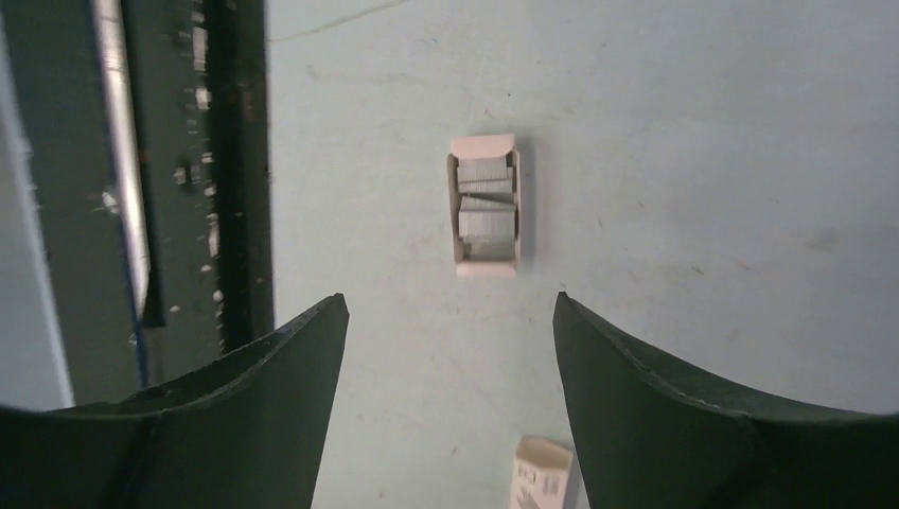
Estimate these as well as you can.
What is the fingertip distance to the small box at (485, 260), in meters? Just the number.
0.079
